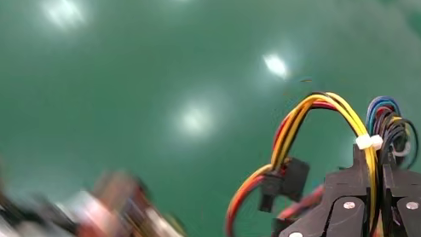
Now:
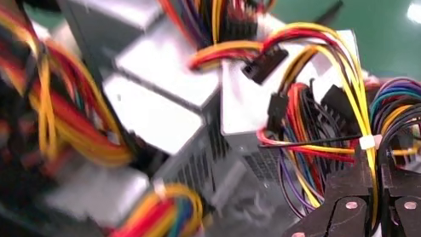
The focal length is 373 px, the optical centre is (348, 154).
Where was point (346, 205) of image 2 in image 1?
on the gripper
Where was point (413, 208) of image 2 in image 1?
on the gripper
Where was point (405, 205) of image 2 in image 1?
on the gripper
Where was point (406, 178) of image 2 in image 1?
on the gripper
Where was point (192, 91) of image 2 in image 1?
out of view
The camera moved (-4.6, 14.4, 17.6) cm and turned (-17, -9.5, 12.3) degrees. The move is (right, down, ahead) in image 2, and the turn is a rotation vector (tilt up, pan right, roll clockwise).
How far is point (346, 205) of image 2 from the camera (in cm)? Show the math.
In image 1: it moves with the camera, so can't triangulate
Depth ~ 11.6 cm
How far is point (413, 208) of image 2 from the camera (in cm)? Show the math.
In image 1: it moves with the camera, so can't triangulate
Depth ~ 11.4 cm
